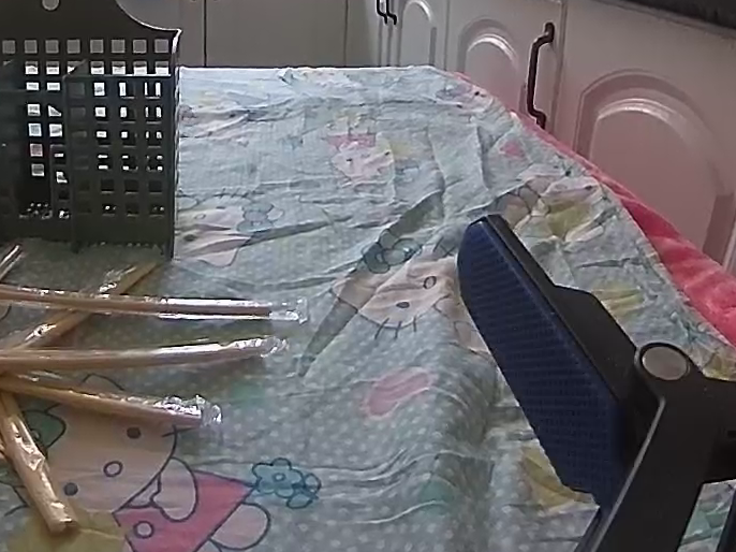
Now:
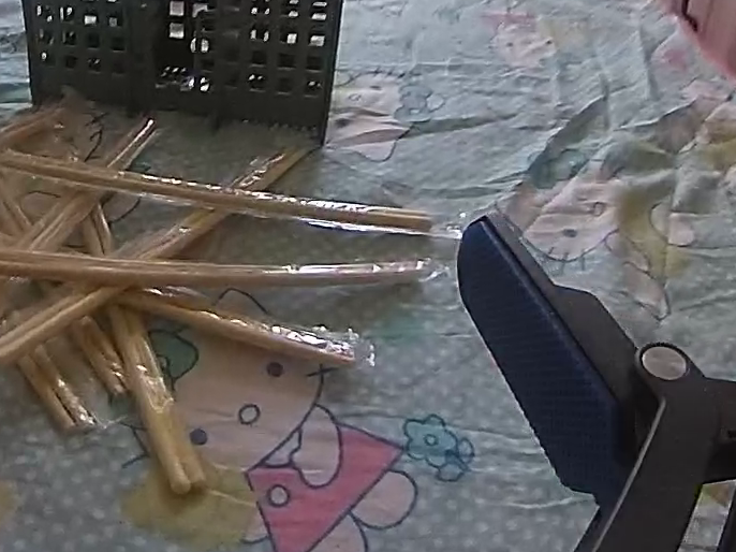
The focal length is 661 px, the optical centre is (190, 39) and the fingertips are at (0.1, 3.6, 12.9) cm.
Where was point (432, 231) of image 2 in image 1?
[271, 316]
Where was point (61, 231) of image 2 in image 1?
out of view
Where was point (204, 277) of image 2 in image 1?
[70, 362]
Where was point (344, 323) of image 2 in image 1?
[194, 394]
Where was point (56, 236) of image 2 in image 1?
out of view
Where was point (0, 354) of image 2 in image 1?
out of view
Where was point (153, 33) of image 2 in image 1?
[16, 172]
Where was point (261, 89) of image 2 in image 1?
[112, 214]
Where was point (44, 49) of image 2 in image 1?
out of view
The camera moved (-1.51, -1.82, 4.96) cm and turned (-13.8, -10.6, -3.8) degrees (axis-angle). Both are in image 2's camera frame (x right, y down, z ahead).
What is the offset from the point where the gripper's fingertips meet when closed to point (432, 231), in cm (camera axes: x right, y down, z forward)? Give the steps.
In image 1: (271, 316)
Lens distortion: too large to triangulate
Depth ≈ 27.3 cm
Right of the camera ≈ 10.8 cm
Down from the camera ≈ 8.6 cm
From the fingertips = (right, down, depth) − fingertips = (10.8, 8.6, 27.3) − (0.1, 3.6, 12.9) = (10.7, 5.0, 14.4) cm
Between the fingers? no
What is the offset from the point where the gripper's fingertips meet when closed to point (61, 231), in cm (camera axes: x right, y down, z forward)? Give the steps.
In image 1: out of view, so can't triangulate
Depth ≈ 25.9 cm
Right of the camera ≈ -5.3 cm
Down from the camera ≈ 7.9 cm
From the fingertips = (right, down, depth) − fingertips = (-5.3, 7.9, 25.9) − (0.1, 3.6, 12.9) = (-5.4, 4.3, 13.0) cm
Between the fingers? no
